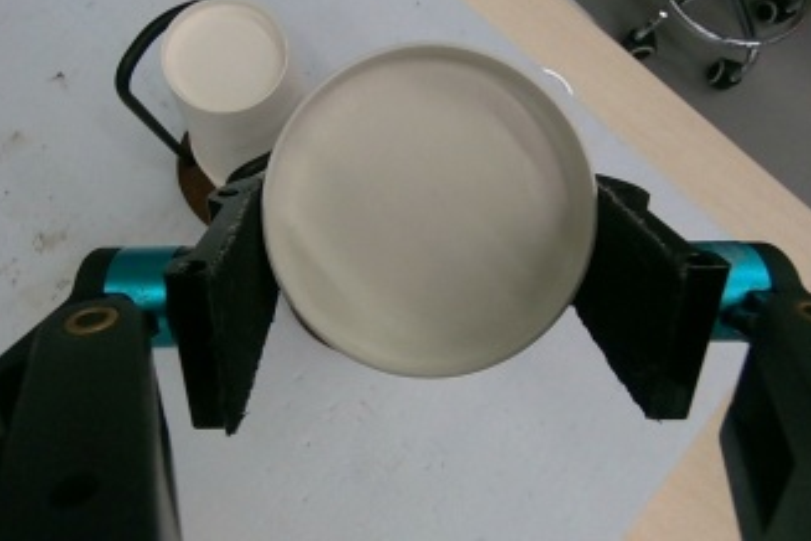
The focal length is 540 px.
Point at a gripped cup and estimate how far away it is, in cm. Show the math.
Location: (430, 209)
Endpoints: (429, 43), (429, 375)
Size in pixels = 375 - 43 = 332 px
Actual size: about 5.8 cm
Distance from the camera = focal length * actual size / size in pixels = 540 * 5.8 / 332 = 9.4 cm
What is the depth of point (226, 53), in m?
0.231
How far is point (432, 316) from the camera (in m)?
0.097
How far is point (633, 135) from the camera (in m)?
0.420
